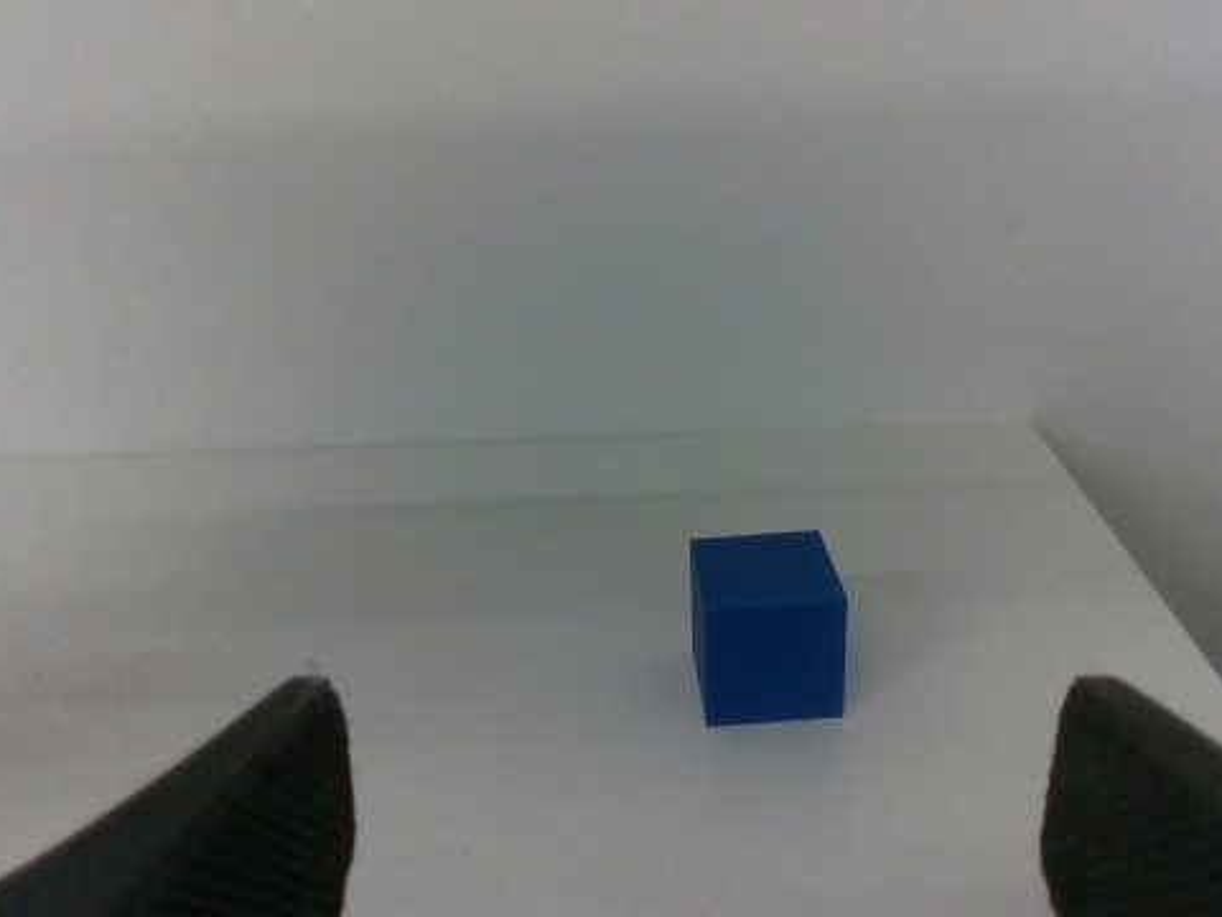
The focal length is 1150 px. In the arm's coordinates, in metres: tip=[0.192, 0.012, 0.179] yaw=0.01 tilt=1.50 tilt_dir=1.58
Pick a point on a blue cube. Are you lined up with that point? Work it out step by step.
Blue cube: pixel (772, 627)
Going straight down, the gripper lands: below the picture
Error right in the picture ≈ 0.036 m
Error up in the picture ≈ 0.241 m
Picture right, in the arm's axes = (cos(yaw), sin(yaw)) = (cos(0.01), sin(0.01)) = (1.000, 0.010)
Picture up, in the arm's axes = (-sin(yaw), cos(yaw)) = (-0.010, 1.000)
Move = error right × picture right + error up × picture up = 0.036 × (1.000, 0.010) + 0.241 × (-0.010, 1.000) = (0.034, 0.241) m
Target = tip + move = (0.192, 0.012) + (0.034, 0.241) = (0.226, 0.253) m
Distance to move = √(0.034² + 0.241²) = 0.243 m
Lined up (within 0.02 m)? 0.243 ≥ 0.02, so no
